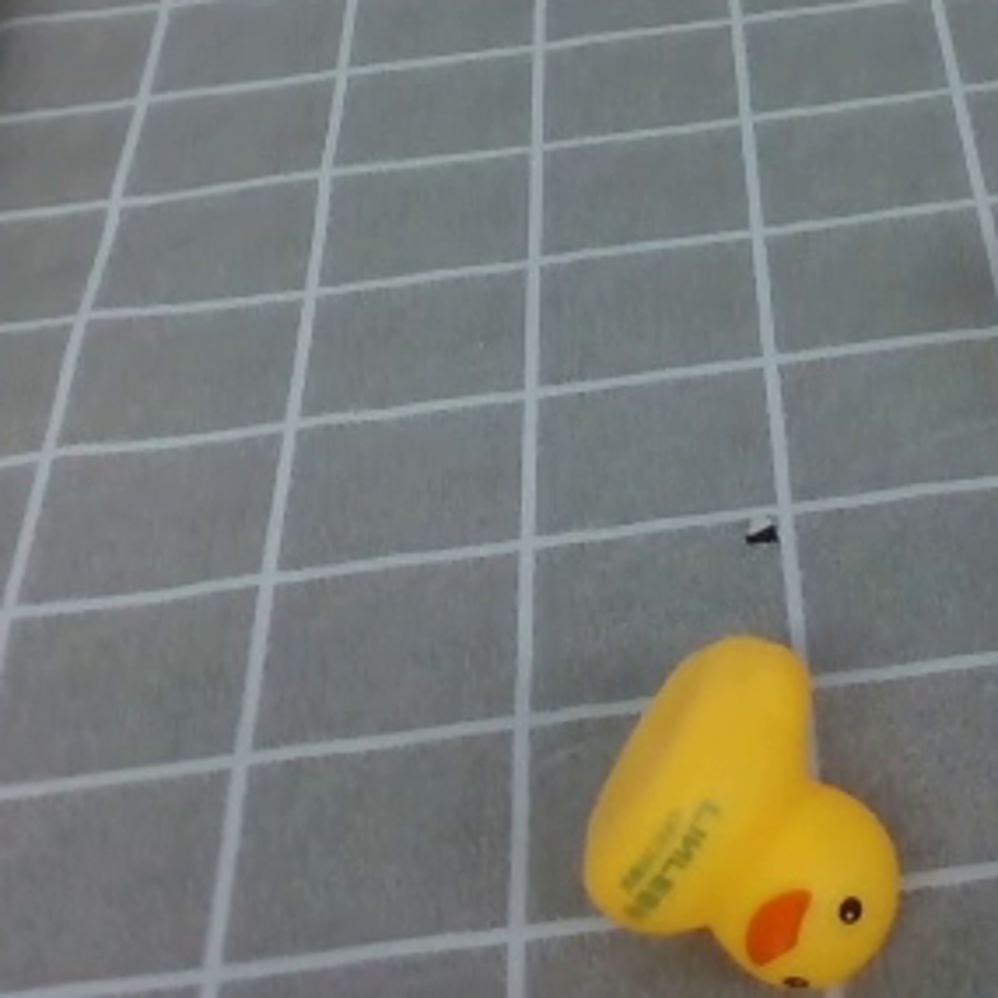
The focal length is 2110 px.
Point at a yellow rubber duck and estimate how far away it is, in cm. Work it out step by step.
Position in the image: (712, 831)
Edge pixels: (622, 755), (893, 859)
Span in pixels = √((893 - 622)² + (859 - 755)²) = 290 px
True span ≈ 4.4 cm
Depth = focal length × true span / span in pixels = 2110 × 4.4 / 290 = 32.0 cm
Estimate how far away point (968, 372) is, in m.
0.428
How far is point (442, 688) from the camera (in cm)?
37.9
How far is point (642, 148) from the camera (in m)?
0.492
